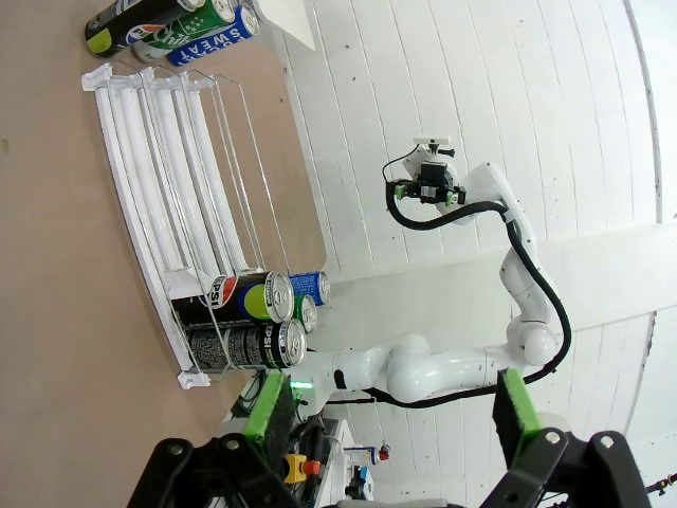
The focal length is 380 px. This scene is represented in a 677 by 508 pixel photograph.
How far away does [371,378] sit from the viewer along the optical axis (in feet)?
3.05

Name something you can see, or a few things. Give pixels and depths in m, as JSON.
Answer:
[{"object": "cans", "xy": [249, 314], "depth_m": 0.384}]

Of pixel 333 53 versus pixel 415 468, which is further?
pixel 415 468

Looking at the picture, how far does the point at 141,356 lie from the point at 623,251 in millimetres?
2149

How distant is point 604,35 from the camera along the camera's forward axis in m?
1.36

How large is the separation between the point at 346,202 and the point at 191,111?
57.36 inches

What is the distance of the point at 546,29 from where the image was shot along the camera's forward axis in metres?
1.45

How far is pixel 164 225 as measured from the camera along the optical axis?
42.8 centimetres

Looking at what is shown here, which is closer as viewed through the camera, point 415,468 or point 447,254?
point 447,254

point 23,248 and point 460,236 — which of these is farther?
point 460,236

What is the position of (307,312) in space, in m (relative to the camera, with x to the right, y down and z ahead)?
(-0.037, 0.071, 0.476)

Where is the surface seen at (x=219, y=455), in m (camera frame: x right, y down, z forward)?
(-0.033, 0.056, 0.094)

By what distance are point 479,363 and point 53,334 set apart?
0.86 metres

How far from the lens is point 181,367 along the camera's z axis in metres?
0.42

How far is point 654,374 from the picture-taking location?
1778 mm

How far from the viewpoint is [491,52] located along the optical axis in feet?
5.09

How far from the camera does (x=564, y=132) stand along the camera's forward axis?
1.58 m
